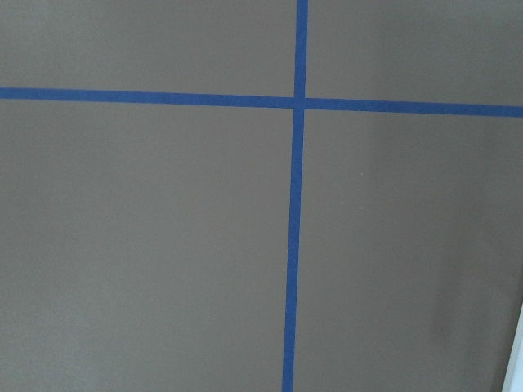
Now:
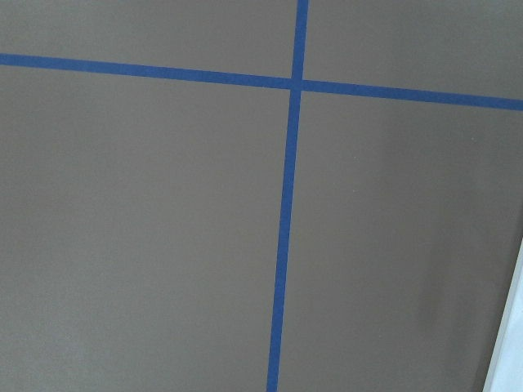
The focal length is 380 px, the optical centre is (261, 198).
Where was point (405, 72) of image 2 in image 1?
[410, 84]
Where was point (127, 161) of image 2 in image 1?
[132, 190]
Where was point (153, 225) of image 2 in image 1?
[161, 254]
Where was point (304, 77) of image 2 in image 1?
[307, 96]
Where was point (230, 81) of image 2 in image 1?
[231, 103]
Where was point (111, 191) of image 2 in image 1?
[117, 221]
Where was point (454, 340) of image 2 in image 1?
[470, 352]
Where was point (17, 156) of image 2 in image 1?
[19, 191]
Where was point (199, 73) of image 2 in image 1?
[200, 97]
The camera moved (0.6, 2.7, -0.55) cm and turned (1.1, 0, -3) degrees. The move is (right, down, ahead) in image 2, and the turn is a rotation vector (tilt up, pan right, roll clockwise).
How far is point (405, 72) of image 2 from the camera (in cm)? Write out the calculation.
Match in image 1: (410, 84)
Lens distortion: small
Corrected for the turn = (410, 84) rotated by (-1.1, 0, 3) degrees = (415, 100)
Shift in y = 100 − 72 = 28 px
Pixels from centre = 100 − 198 = -98 px
Depth = (focal length × move down − pixels from centre × move ahead) ÷ shift = (380 × 2.7 − (-98) × (-0.55)) ÷ 28 = (1026 − 53.9) ÷ 28 = 972.1 ÷ 28 = 34.7 cm
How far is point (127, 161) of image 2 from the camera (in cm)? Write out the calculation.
Match in image 1: (132, 190)
Lens distortion: small
Corrected for the turn = (132, 190) rotated by (-1.1, 0, 3) degrees = (132, 191)
Shift in y = 191 − 161 = 30 px
Pixels from centre = 191 − 198 = -7 px
Depth = (focal length × move down − pixels from centre × move ahead) ÷ shift = (380 × 2.7 − (-7) × (-0.55)) ÷ 30 = (1026 − 3.85) ÷ 30 = 1022.15 ÷ 30 = 34.1 cm
